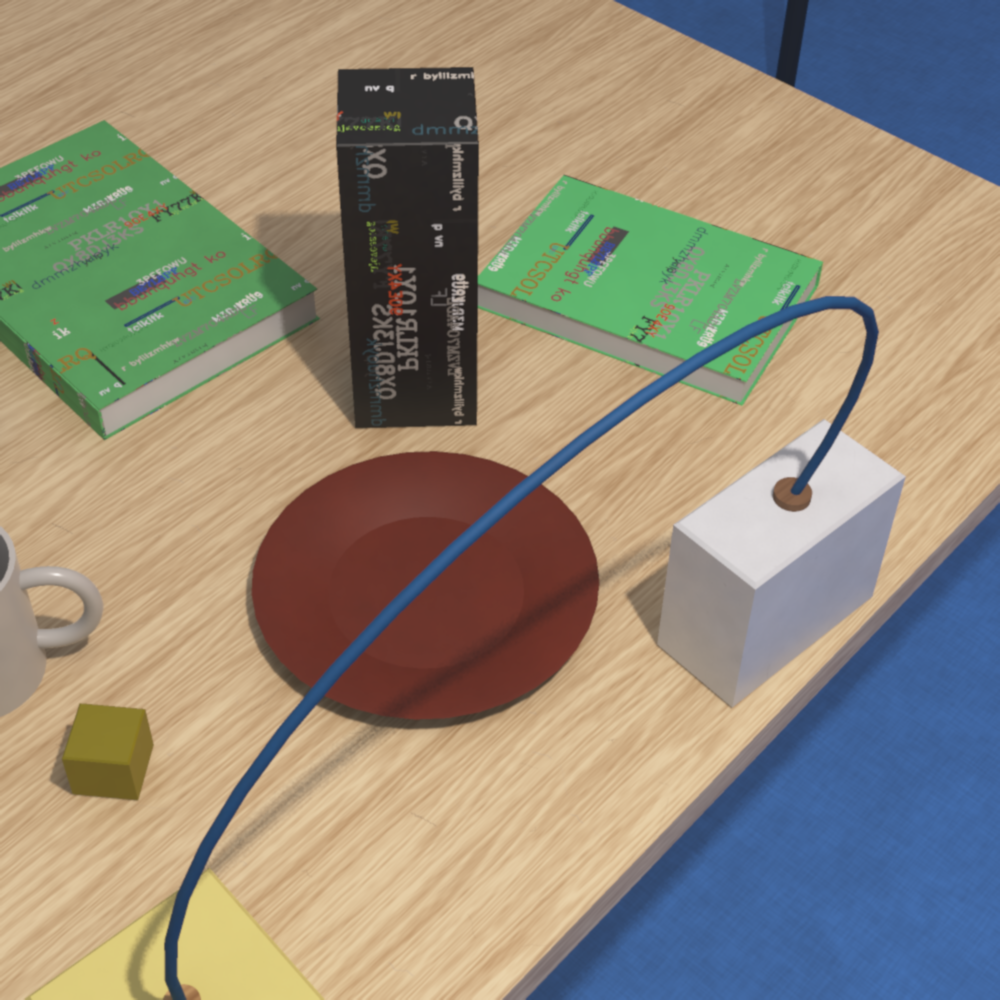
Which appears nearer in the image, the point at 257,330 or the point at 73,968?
the point at 73,968

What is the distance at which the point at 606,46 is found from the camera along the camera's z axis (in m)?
1.315

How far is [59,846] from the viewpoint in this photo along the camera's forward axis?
2.752ft

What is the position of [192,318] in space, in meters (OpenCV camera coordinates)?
(-0.190, -0.112, 1.060)

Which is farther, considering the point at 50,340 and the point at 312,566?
the point at 50,340

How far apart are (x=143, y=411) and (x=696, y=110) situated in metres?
0.483

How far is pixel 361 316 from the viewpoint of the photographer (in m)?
0.968

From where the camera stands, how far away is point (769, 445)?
1030 millimetres

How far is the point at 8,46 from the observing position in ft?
4.276

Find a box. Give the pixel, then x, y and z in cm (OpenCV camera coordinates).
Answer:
(410, 243), at (-4.9, -13.9, 93.1)

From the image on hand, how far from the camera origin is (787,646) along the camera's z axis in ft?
2.960

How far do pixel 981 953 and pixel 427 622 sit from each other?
85.6 centimetres

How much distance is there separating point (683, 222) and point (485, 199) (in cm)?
14.2

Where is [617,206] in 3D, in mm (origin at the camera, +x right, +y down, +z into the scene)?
(79, -197, 1149)

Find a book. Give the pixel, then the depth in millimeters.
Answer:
[646,285], 1095 millimeters

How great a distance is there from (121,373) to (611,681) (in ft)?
1.158

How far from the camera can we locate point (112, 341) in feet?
3.430

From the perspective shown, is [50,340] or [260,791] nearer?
[260,791]

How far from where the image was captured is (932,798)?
1.664m
